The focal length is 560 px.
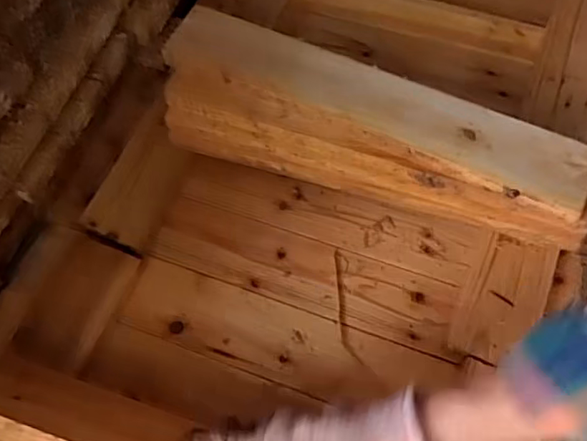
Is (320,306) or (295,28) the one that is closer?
(320,306)

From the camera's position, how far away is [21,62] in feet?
1.644

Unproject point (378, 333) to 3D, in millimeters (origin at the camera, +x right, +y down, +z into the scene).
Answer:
(78, 104, 522)

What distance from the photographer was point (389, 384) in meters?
0.498

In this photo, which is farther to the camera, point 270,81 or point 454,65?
point 454,65

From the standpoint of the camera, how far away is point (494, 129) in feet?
1.663

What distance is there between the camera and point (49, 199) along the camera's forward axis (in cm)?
55.7

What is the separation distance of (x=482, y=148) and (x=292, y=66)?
0.194 meters

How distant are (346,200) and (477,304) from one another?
16.3cm

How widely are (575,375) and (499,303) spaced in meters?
0.201

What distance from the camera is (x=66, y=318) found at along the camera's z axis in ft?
1.673

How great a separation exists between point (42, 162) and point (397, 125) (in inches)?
13.46

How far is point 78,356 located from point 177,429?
0.404 ft

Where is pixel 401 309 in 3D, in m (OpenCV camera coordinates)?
(0.101, 0.084, 0.530)

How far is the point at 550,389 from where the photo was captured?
0.322m

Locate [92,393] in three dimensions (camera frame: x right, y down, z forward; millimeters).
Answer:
(-163, 141, 454)

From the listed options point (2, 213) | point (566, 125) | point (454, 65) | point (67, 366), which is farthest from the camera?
point (454, 65)

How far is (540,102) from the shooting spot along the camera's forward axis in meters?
0.632

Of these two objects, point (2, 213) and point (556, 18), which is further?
point (556, 18)

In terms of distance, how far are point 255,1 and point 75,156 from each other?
12.36 inches

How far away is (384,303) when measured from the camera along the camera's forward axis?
1.751 feet

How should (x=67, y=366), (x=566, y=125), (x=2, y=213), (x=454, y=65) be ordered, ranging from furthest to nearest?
(x=454, y=65)
(x=566, y=125)
(x=2, y=213)
(x=67, y=366)

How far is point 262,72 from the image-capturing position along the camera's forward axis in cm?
54.8
